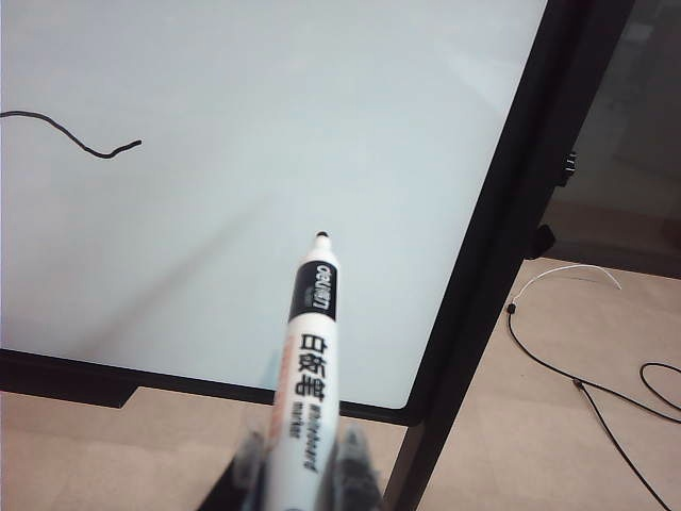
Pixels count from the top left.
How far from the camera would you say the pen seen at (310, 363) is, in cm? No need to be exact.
Roughly 10cm from the viewpoint.
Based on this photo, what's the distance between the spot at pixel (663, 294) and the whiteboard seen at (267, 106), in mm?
The distance is about 2354mm.
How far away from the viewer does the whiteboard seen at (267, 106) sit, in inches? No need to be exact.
Maybe 11in.
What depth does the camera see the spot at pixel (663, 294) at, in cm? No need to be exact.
Somewhere near 213cm.
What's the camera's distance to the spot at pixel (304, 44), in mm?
That's 270mm.
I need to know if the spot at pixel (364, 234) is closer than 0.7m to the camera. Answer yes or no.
yes
